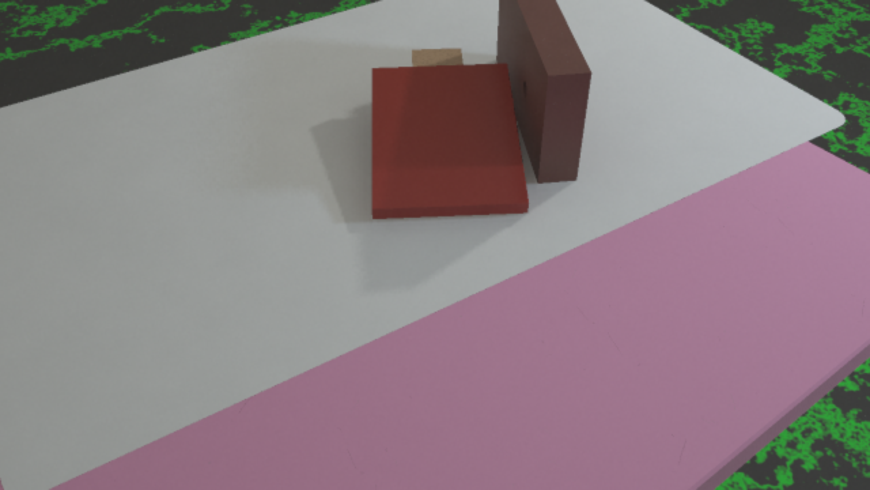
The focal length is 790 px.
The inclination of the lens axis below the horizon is 43°.
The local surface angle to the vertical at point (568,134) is 0°.
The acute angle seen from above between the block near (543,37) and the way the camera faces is 6°.
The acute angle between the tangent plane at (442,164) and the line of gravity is 81°.
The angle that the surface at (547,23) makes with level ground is 0°.
